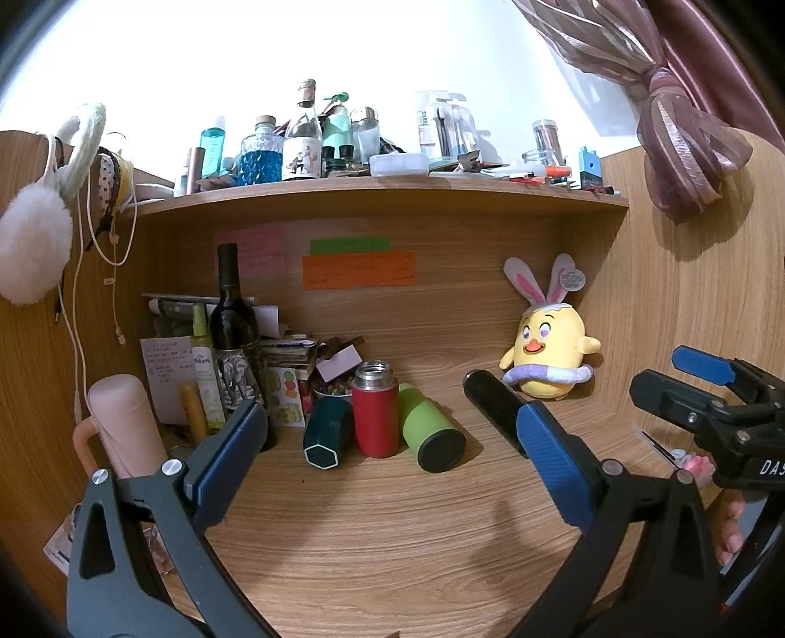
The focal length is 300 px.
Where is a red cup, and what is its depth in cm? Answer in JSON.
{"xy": [375, 416], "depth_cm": 36.9}
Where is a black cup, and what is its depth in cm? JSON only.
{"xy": [494, 404], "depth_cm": 42.2}
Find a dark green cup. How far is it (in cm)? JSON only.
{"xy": [327, 432], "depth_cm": 36.0}
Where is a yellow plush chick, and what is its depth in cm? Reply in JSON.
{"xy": [549, 354], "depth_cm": 47.0}
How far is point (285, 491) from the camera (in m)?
0.309
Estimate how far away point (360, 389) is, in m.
0.367
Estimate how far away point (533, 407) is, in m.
0.099
